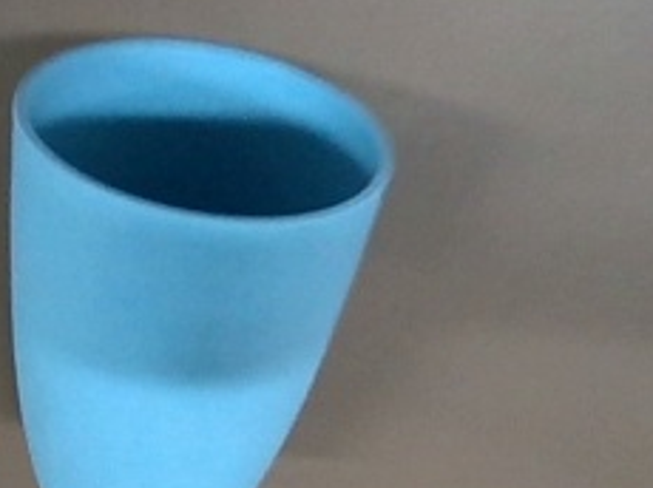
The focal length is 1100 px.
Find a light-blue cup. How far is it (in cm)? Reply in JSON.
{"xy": [197, 183], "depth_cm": 26.8}
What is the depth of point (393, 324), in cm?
28.9
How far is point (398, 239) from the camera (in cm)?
27.8
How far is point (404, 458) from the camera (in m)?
0.308
